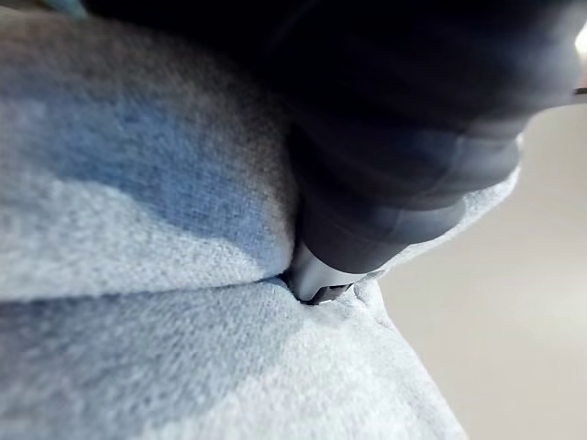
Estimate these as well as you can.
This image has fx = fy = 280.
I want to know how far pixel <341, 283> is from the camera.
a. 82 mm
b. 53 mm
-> a.
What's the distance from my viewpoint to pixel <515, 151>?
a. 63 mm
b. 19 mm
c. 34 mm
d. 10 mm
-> a.
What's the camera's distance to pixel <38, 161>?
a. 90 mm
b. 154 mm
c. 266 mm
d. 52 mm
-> d.
